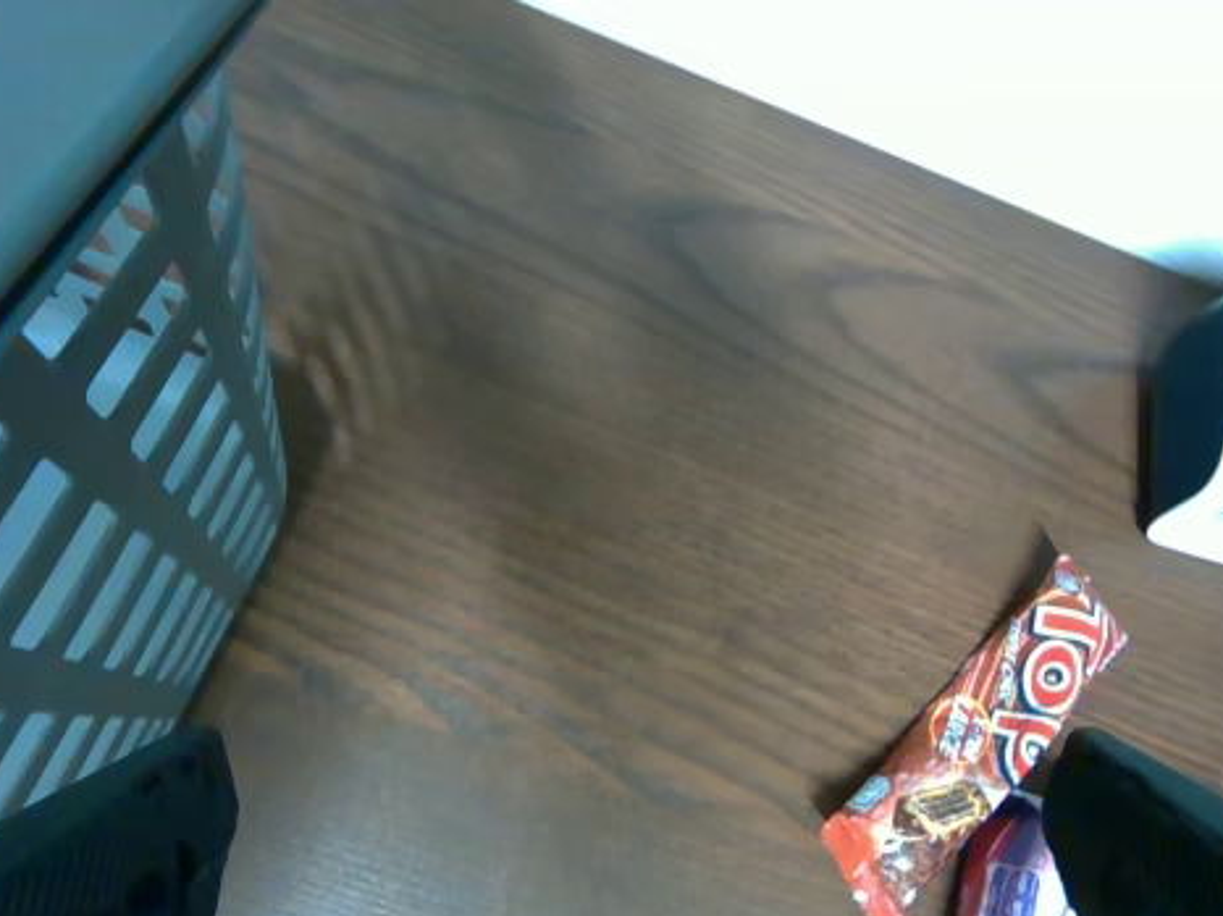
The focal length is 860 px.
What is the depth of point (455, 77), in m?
0.41
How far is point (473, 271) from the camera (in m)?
0.38
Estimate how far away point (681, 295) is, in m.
0.40
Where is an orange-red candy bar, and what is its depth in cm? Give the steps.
Position in the image: (985, 730)
Opposite edges: (852, 888), (1093, 595)
Apparent size = sqrt((1093 - 852)^2 + (888 - 595)^2) = 379 px
Physical size ≈ 16.3 cm
Distance from the camera = focal length * physical size / apparent size = 860 * 16.3 / 379 = 37.0 cm
